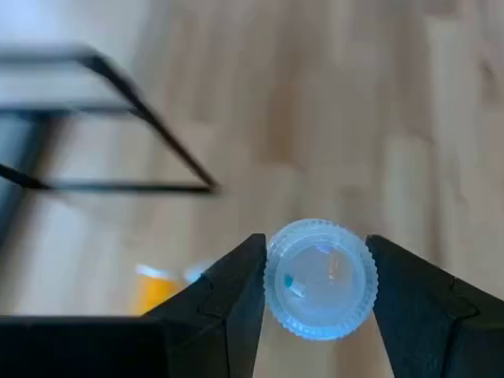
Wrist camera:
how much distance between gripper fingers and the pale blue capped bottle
Around 1.7 centimeters.
